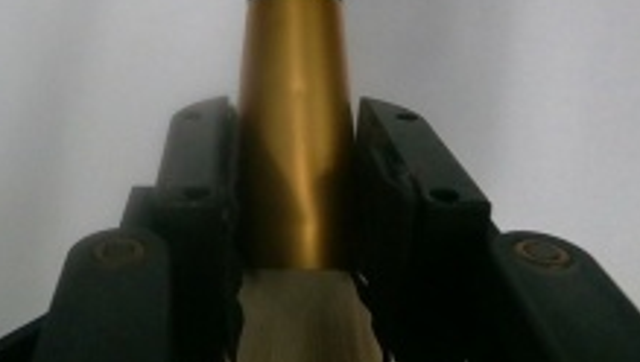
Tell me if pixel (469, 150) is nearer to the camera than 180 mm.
nope

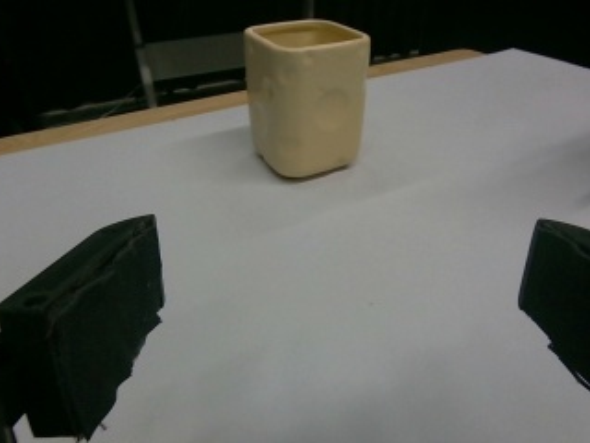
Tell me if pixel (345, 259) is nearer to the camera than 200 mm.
nope

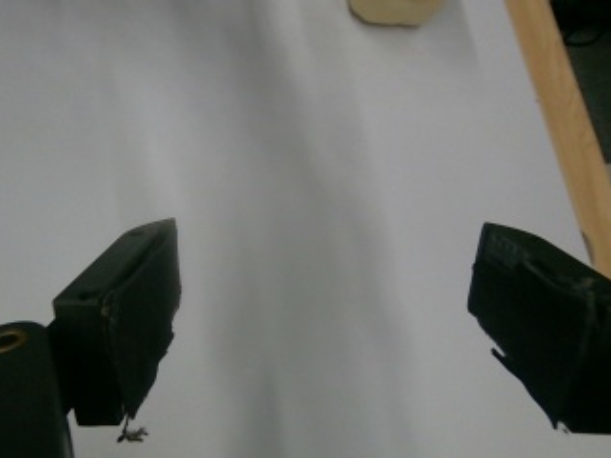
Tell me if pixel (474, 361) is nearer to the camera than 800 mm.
yep

